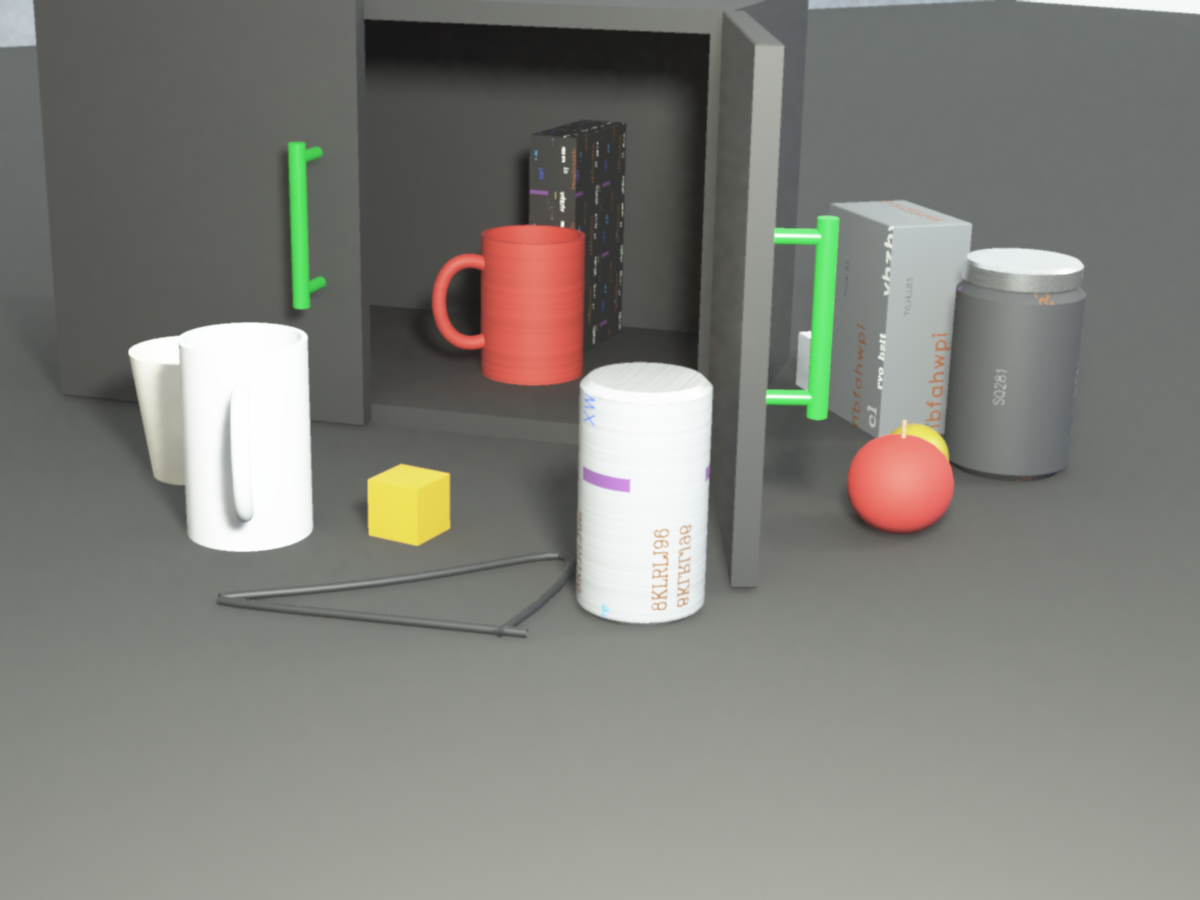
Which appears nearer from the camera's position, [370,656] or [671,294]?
[370,656]

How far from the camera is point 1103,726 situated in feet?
2.654

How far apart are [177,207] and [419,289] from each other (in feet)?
1.043

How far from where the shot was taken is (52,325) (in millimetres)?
1480

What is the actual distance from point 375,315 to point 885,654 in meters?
0.709

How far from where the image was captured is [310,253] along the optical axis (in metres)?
1.193

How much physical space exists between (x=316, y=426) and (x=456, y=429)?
9.6 cm

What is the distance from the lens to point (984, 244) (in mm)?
1899

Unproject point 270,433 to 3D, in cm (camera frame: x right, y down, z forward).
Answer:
(-17.9, -0.9, 98.2)

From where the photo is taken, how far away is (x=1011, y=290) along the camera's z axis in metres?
1.104

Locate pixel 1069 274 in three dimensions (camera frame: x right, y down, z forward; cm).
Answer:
(28.8, -10.8, 110.6)

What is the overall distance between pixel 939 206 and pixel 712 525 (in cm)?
116.6

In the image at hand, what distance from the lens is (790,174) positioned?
52.93 inches

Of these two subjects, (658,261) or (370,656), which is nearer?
(370,656)

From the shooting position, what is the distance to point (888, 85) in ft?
11.144

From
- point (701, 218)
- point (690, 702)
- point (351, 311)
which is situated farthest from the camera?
point (701, 218)

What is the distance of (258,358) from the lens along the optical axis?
967 mm
